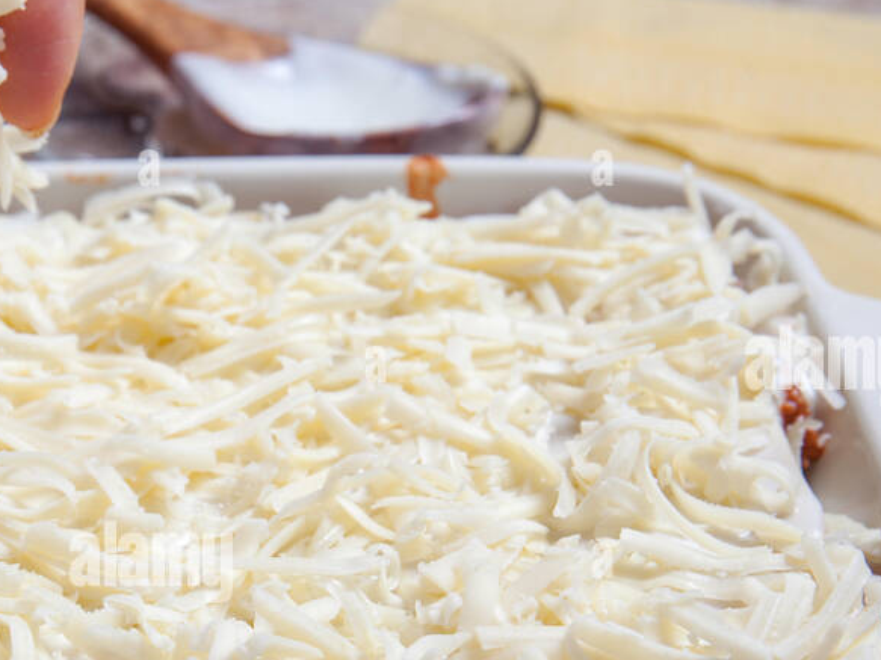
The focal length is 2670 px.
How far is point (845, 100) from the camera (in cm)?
74.2
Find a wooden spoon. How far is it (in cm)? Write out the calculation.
Pixel: (295, 80)
Edges: (91, 14), (484, 132)
Size in the image = √((484 − 91)² + (132 − 14)²) = 410 px
True size ≈ 10.8 cm
Distance from the camera = focal length × true size ÷ size in the image = 2670 × 10.8 ÷ 410 = 70.3 cm
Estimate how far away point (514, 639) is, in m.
0.45
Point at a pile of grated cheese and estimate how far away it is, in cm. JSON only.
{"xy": [144, 539], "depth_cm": 47.9}
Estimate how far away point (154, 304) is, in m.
0.54
